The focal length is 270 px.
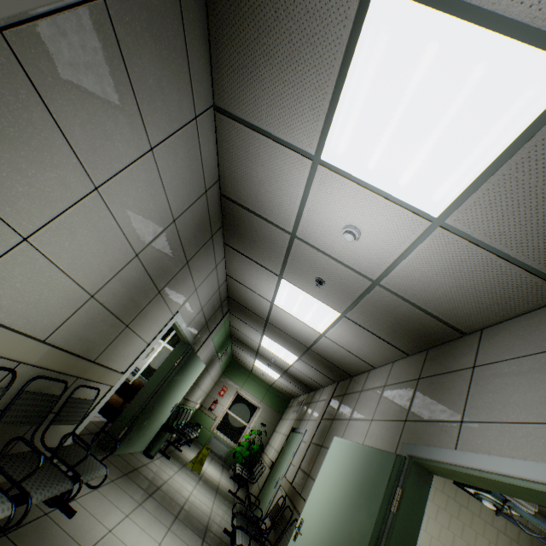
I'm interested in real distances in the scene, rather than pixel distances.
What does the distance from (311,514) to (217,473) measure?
6.66 metres

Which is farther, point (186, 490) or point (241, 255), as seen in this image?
point (186, 490)

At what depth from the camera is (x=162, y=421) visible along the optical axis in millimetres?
5820

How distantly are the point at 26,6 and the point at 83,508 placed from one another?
406cm

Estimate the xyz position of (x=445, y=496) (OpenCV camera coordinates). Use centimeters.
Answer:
(337, 436, 532)

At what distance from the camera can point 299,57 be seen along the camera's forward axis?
5.42 ft

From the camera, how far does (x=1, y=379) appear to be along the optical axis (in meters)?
1.88

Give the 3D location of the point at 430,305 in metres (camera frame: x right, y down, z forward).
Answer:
(1.52, 0.32, 2.64)

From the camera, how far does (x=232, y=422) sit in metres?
10.9

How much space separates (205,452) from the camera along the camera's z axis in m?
7.09

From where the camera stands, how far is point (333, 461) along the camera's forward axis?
3365mm

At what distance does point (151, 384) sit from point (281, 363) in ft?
11.9

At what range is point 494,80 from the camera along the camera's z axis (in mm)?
1277

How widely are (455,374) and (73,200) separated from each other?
10.9 feet

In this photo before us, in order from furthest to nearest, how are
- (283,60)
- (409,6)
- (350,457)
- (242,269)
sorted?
(242,269) > (350,457) > (283,60) > (409,6)

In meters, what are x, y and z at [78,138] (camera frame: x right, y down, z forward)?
(-1.06, -0.73, 1.49)

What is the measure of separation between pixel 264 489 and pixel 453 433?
632cm

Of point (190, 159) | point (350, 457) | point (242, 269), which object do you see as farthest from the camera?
point (242, 269)

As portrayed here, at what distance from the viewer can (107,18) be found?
1.31m

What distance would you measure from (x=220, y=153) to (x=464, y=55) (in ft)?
6.46

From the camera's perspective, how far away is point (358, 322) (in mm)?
3637

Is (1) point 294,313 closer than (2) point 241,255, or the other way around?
(2) point 241,255

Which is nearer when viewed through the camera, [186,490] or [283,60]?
[283,60]
